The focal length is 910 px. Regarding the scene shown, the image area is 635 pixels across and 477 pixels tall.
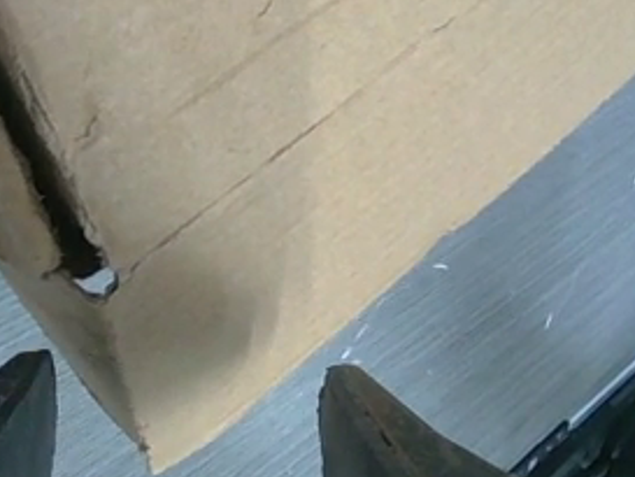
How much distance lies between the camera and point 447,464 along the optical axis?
9.9 cm

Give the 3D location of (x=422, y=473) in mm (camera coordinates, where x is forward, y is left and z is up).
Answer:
(95, -11, -24)

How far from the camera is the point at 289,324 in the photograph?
0.152 metres

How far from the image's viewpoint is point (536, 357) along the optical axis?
45.9 centimetres

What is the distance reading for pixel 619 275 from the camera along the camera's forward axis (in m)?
0.500

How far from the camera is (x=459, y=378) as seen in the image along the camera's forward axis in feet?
1.309

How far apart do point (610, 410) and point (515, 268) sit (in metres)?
0.211

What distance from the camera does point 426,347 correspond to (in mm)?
363

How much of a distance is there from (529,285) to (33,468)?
0.316m

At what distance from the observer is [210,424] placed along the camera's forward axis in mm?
151

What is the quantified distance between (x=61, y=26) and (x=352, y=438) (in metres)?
0.062

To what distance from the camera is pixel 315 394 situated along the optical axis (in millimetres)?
313

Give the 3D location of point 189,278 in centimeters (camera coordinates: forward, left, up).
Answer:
(12.4, 1.8, -0.5)

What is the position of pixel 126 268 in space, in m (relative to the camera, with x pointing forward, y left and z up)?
(0.114, 0.024, -0.004)

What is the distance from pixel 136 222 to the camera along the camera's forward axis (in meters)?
0.111
